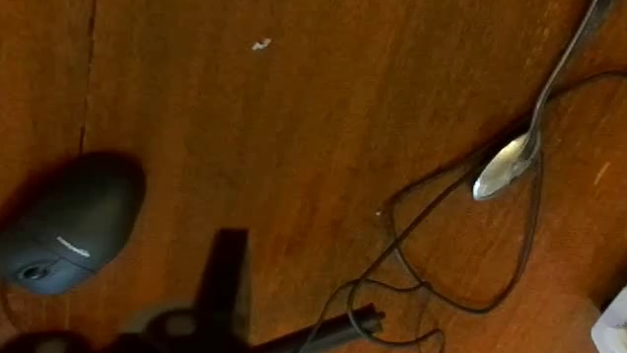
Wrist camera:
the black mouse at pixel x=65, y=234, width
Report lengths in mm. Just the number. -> 56
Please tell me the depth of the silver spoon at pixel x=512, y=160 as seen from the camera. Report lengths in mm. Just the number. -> 486
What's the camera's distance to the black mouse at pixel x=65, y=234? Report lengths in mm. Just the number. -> 391
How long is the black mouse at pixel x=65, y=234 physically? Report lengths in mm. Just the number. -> 95
